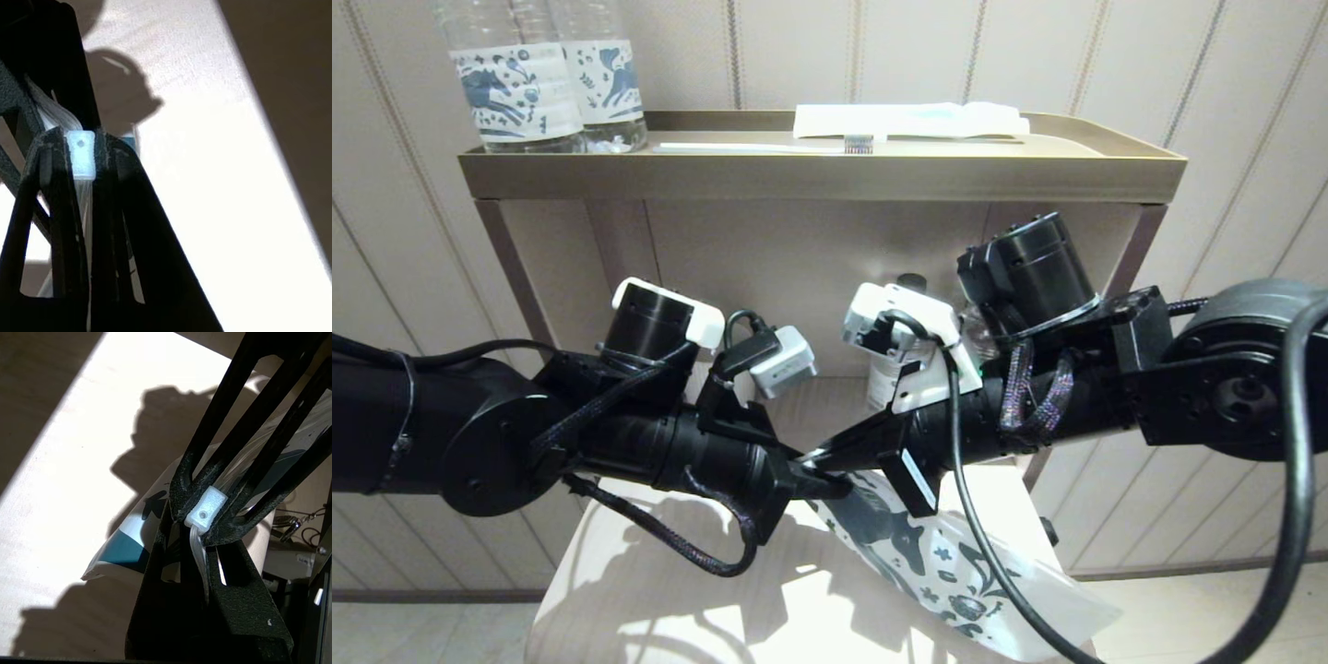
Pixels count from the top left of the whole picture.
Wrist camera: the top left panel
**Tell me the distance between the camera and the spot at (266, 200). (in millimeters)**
Roughly 271 mm.

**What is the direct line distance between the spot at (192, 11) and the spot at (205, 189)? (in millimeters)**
I'd say 102 mm.

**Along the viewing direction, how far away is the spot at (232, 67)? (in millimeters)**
Approximately 289 mm.

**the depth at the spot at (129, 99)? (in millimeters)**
Roughly 277 mm from the viewpoint.

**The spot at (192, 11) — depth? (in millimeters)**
295 mm, roughly.

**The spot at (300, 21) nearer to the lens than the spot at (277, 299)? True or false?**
False.

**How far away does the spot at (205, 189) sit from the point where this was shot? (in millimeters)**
Depth: 269 mm.

